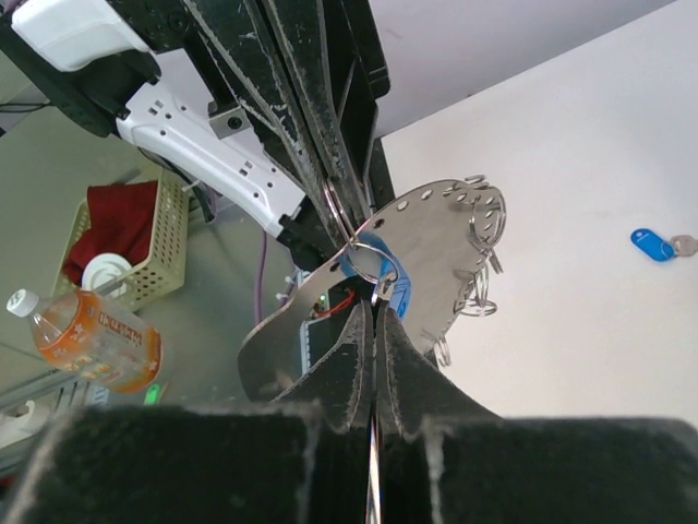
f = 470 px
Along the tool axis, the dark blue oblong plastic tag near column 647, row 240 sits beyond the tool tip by 24.0 centimetres.
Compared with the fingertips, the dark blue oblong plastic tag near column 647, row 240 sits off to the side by 27.9 centimetres to the right.
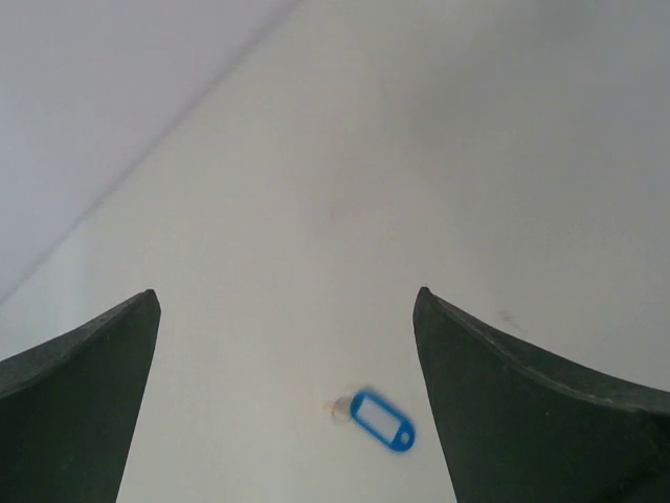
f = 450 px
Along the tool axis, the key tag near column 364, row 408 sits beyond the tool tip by 2.7 centimetres.
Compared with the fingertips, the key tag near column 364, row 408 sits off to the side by 5.2 centimetres to the right.
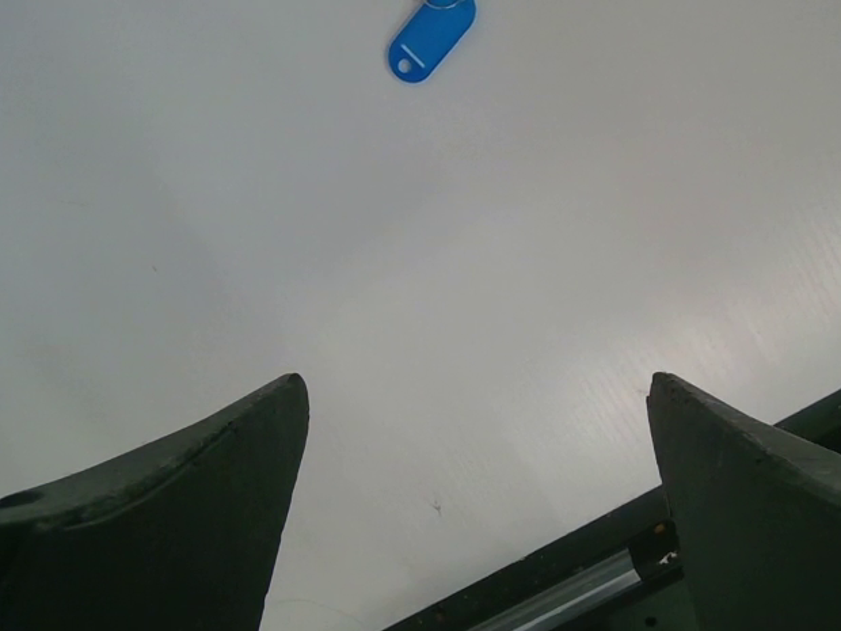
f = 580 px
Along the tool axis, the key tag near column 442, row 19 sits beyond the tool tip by 18.5 centimetres.
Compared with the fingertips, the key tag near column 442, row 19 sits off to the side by 1.6 centimetres to the left.
